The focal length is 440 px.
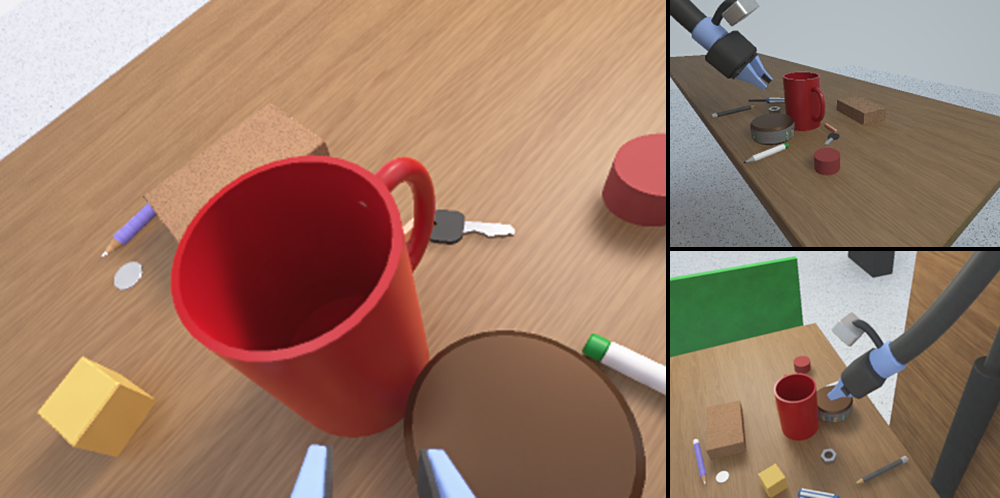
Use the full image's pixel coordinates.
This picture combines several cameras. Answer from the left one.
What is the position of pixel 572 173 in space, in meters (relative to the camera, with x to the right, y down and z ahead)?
(0.141, -0.044, 0.261)

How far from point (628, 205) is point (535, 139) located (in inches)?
2.96

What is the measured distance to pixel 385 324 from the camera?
13.4 centimetres

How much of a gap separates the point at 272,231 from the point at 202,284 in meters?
0.041

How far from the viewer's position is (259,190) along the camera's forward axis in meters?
0.171

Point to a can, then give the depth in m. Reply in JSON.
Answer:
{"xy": [531, 438], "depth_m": 0.160}

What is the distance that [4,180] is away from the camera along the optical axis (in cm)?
42.0

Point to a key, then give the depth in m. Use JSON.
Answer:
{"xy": [457, 227], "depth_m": 0.256}

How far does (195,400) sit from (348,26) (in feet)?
1.140

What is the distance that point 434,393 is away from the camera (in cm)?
17.7

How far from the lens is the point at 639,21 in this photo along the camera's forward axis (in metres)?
0.317

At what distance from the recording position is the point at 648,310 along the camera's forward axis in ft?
0.681

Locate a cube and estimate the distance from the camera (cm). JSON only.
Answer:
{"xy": [96, 408], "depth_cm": 21.5}

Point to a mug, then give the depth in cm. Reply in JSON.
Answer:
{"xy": [306, 280], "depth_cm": 22.6}

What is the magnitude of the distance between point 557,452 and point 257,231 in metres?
0.142

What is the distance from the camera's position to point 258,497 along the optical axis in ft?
0.672

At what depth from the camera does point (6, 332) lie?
308 millimetres

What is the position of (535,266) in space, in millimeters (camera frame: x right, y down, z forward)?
(108, 11, 234)

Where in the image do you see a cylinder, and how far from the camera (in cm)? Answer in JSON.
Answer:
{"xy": [657, 180], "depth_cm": 21.7}
